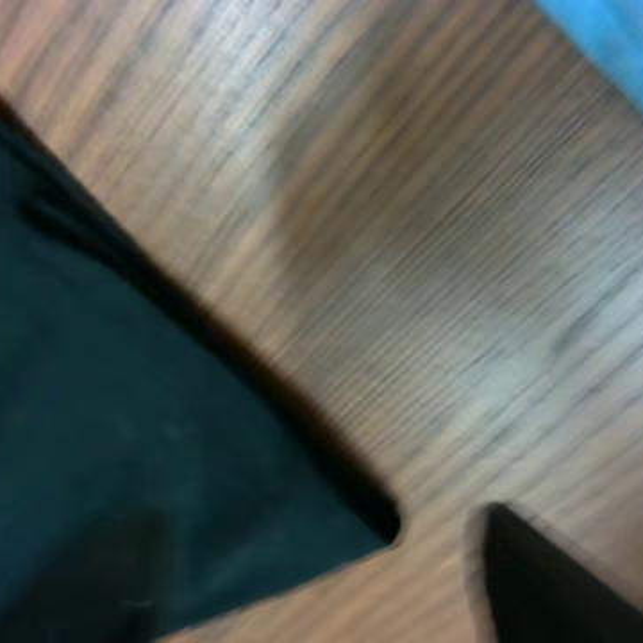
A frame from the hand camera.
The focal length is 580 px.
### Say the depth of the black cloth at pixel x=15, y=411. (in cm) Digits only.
19.9

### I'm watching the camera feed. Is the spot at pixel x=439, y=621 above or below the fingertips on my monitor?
below

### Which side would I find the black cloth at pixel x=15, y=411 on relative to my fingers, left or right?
left

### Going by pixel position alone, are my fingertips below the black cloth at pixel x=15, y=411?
yes

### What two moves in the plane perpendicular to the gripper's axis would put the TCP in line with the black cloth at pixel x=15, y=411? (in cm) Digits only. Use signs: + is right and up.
-10.6, -4.0

